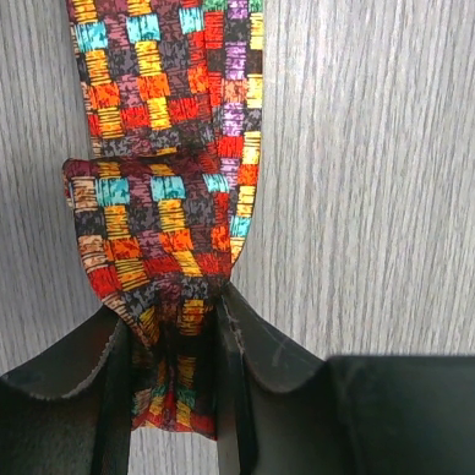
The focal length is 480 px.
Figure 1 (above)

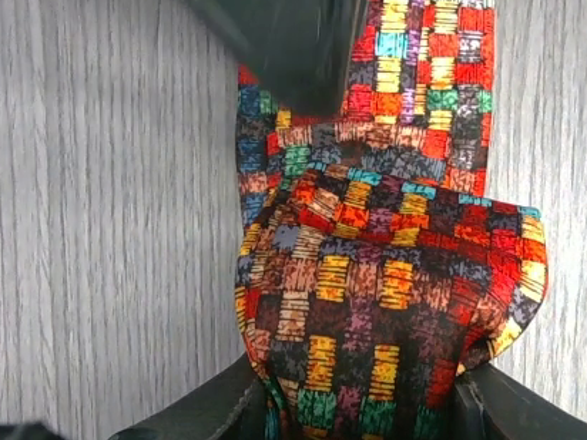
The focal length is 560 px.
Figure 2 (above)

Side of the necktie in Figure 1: left.
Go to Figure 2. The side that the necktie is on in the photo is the right.
